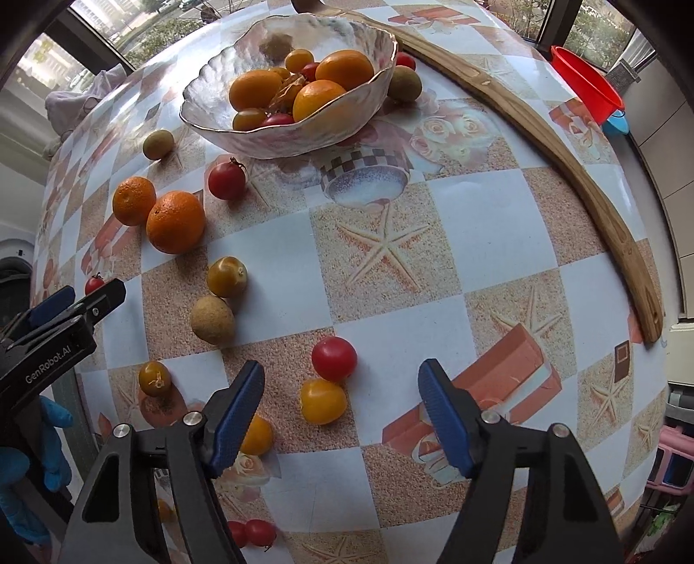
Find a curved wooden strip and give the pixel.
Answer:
(556, 147)

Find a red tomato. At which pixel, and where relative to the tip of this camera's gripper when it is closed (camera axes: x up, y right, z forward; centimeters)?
[334,358], offset (1.0, -0.4, -1.7)

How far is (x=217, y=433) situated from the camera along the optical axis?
66 mm

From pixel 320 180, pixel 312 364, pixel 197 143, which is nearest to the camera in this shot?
pixel 312 364

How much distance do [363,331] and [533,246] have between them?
10.5 cm

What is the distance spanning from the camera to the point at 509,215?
0.394ft

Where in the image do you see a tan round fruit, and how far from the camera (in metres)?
(213, 320), 0.117 metres

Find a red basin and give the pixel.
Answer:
(586, 87)

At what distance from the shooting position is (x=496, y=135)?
0.125 meters

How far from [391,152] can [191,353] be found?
6.51 inches

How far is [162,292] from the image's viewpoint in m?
0.147

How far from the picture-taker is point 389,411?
0.120 m

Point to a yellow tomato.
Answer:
(323, 400)

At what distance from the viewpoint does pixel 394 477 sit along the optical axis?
0.377 ft

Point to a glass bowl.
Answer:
[208, 113]

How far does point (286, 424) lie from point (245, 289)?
0.247 ft

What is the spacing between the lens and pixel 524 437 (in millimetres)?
60

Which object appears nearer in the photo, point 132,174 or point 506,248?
point 506,248

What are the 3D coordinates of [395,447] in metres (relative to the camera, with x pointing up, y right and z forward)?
(-0.076, 0.028, 0.117)

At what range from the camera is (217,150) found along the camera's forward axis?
154mm

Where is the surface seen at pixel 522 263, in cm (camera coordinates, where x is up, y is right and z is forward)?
(1.7, 9.7, 11.7)

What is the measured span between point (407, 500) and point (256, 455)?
0.293 feet

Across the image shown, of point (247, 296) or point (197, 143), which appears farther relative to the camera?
point (197, 143)
